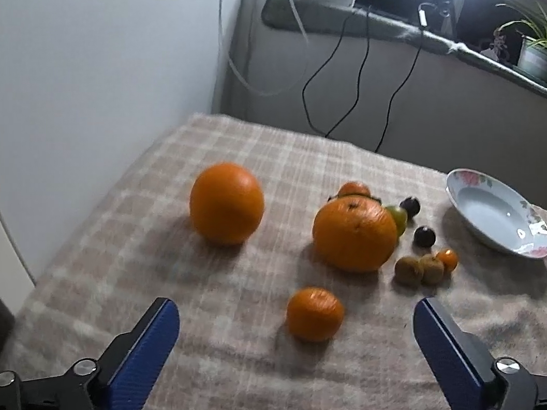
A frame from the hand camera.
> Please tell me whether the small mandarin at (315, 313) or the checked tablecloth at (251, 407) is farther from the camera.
small mandarin
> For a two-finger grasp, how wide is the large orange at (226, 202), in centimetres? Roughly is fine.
6
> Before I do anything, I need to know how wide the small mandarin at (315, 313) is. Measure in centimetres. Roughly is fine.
4
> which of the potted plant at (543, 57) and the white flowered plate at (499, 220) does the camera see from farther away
potted plant
